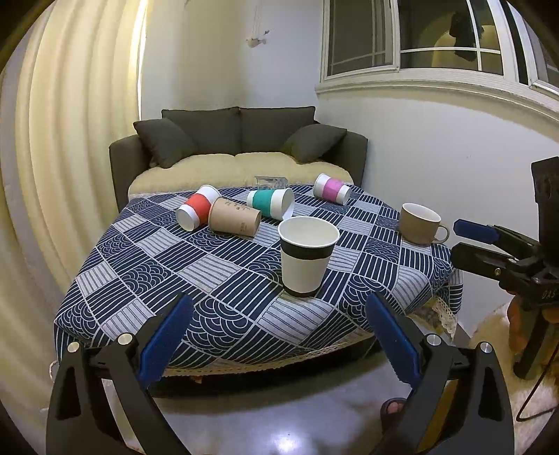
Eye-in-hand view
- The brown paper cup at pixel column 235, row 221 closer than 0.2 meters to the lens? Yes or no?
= No.
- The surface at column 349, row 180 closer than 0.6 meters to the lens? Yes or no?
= No.
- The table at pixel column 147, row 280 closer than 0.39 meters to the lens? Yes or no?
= Yes.
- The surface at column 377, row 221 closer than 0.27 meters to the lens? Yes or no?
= No.
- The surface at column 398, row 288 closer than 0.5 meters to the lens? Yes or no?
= Yes.
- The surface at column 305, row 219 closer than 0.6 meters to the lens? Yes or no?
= Yes.
